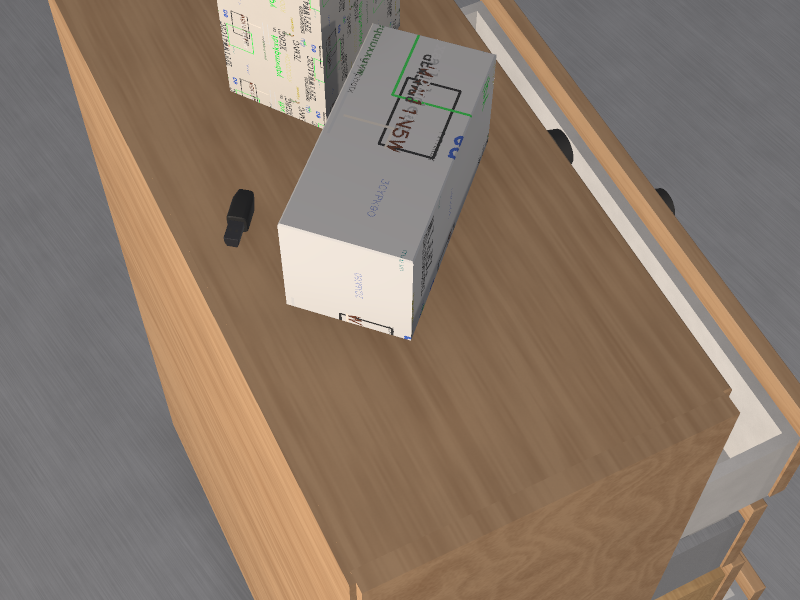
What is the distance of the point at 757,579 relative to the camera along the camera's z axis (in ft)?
3.75

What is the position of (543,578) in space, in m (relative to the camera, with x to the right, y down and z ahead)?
(0.078, 0.151, 0.739)

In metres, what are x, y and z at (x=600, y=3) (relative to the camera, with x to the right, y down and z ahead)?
(0.245, -0.362, 1.657)

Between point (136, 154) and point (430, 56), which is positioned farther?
point (136, 154)

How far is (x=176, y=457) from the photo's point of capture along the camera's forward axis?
1329mm

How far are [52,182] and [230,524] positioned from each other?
20.88 inches

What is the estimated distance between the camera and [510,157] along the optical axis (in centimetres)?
75.4

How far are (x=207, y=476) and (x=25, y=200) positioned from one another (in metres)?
0.47

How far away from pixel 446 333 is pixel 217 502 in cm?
56.4

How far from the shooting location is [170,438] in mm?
1340

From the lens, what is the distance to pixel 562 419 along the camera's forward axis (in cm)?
66.8

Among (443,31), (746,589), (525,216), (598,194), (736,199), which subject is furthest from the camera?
(736,199)

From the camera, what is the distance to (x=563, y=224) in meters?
0.73

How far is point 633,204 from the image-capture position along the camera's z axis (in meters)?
0.92

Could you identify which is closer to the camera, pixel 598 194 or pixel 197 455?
pixel 598 194

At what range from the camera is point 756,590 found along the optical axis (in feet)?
3.74

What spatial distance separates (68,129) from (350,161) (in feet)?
3.15
